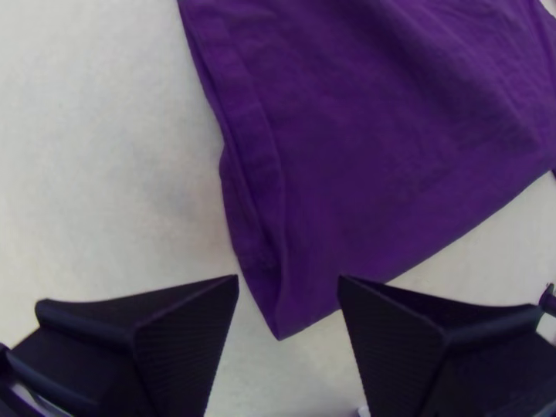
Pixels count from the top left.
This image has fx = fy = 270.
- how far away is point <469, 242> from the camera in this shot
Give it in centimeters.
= 16.7
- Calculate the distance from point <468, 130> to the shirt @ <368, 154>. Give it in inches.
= 3.4
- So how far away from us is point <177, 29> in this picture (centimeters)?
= 11.6
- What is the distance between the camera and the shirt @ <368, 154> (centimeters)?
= 13.7
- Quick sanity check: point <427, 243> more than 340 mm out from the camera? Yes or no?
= no
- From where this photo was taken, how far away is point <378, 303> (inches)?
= 2.7
